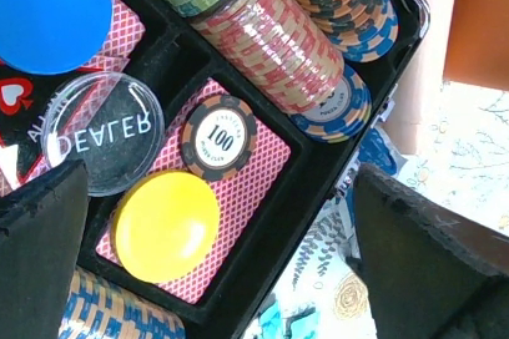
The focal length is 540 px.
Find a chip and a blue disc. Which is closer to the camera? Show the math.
Chip: pixel (218, 132), depth ~ 24.1 cm
Blue disc: pixel (43, 8), depth ~ 19.0 cm
Comparison: 19.0 < 24.1
Closer to the camera: blue disc
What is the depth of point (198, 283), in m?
0.254
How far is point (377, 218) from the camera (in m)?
0.122
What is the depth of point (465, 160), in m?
0.402
